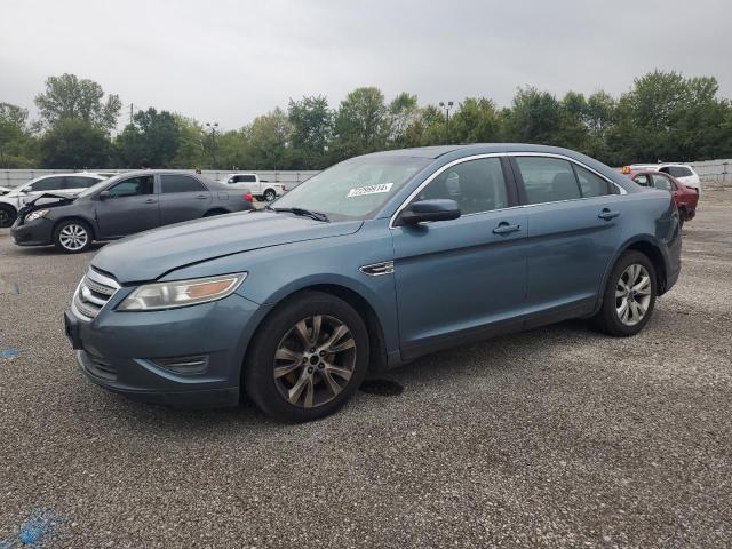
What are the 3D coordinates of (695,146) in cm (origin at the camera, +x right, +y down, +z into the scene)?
(3309, -1279, 5491)

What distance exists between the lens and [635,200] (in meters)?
4.44

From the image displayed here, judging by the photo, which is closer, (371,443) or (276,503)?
(276,503)

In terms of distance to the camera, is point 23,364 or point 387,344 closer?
point 387,344

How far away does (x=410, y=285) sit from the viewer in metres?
3.25

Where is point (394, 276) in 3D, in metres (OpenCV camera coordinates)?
(0.16, 0.01, 3.20)

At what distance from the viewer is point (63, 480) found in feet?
8.26

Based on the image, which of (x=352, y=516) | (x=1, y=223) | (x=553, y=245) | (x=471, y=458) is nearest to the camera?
(x=352, y=516)

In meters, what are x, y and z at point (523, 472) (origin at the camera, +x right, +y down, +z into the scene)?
(0.73, 0.92, 2.54)

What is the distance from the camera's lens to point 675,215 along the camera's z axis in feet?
15.5

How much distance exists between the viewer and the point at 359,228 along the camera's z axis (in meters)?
3.21

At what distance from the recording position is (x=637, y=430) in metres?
2.92

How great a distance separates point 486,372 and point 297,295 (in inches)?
61.0

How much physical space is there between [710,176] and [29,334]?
41294 mm

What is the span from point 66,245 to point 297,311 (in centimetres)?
895

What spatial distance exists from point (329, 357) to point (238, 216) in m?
1.41

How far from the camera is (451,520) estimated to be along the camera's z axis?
7.27ft

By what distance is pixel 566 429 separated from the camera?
2941 mm

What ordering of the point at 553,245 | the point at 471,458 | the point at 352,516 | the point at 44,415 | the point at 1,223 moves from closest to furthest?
the point at 352,516 < the point at 471,458 < the point at 44,415 < the point at 553,245 < the point at 1,223

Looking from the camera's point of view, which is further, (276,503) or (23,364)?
(23,364)

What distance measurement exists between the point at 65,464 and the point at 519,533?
83.5 inches

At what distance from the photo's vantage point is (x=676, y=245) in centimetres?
476

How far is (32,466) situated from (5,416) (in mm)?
725
